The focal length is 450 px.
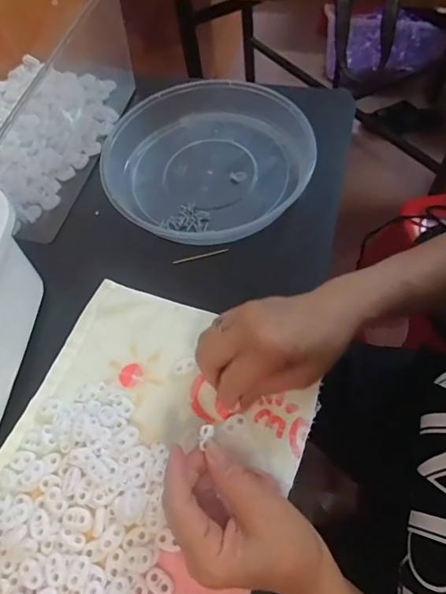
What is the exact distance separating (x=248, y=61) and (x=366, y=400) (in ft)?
4.97

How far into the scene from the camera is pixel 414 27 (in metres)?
1.51

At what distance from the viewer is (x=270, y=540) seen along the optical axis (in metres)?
0.29

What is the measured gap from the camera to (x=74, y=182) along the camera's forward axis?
0.54 metres

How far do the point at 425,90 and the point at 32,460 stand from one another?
1.68 meters

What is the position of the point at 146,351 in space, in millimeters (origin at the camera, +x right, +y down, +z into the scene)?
(-72, 52, 422)

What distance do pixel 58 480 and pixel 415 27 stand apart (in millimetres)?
1739

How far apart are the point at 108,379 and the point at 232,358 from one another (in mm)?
137

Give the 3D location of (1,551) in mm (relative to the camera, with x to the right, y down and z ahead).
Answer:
(-172, 199, 349)

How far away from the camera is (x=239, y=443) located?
372 mm

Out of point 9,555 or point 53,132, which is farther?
point 53,132

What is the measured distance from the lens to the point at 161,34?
3.477 feet

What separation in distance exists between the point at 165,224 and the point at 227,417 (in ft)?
0.74

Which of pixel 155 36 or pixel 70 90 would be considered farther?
pixel 155 36

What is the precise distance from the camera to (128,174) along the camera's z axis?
511mm

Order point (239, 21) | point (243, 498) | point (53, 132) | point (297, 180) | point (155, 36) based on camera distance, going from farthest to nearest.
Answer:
point (239, 21), point (155, 36), point (53, 132), point (297, 180), point (243, 498)

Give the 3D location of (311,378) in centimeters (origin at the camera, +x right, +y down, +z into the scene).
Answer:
(6.9, 6.3, 34.6)

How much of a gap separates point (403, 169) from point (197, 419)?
1.18 meters

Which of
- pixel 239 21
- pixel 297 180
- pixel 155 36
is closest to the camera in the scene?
pixel 297 180

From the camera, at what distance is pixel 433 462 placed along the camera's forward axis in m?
0.33

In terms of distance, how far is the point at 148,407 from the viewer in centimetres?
39.8

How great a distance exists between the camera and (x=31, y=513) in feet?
1.17
